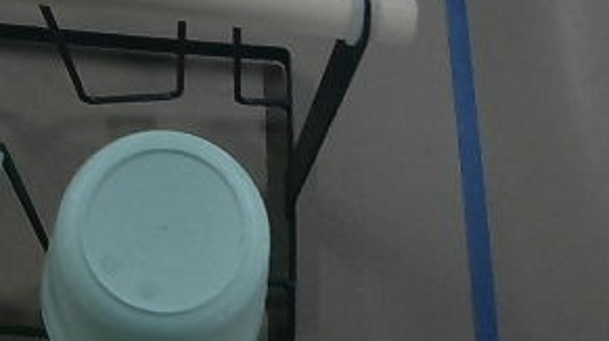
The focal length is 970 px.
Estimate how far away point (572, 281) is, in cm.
41.9
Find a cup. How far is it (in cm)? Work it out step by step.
Location: (162, 237)
Edge pixels: (48, 249), (264, 292)
Span in the image = √((264 − 48)² + (292 − 249)²) = 220 px
Real span ≈ 6.0 cm
Distance from the camera = focal length × real span ÷ span in the image = 970 × 6.0 ÷ 220 = 26.5 cm
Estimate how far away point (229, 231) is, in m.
0.26
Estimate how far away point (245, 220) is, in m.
0.26
